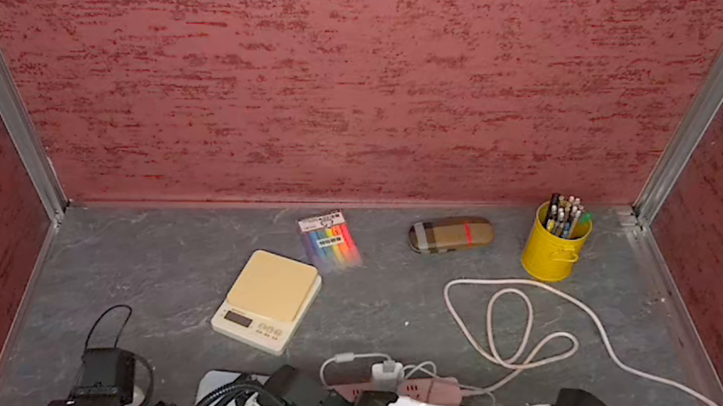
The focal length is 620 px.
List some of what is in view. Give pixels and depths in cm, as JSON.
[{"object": "brown pencil case", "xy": [440, 234], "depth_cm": 116.1}, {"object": "colourful highlighter pack", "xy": [329, 245], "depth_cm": 115.6}, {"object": "yellow pen cup", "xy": [558, 231], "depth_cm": 102.3}]
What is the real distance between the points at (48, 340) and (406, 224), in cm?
67.6
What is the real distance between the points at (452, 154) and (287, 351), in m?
0.48
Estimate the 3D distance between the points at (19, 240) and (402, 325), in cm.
71.4
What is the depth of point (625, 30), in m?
0.97
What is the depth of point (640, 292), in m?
1.11
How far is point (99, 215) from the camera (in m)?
1.23
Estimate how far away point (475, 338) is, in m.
1.04
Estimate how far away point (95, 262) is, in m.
1.14
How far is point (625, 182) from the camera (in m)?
1.22
